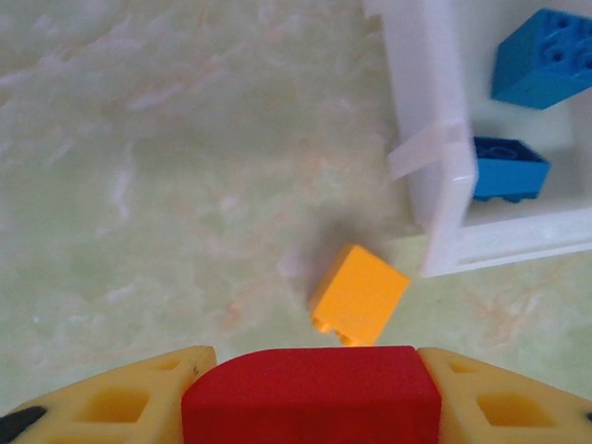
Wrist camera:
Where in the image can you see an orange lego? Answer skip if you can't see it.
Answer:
358,294
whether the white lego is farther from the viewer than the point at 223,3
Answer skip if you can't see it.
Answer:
skip
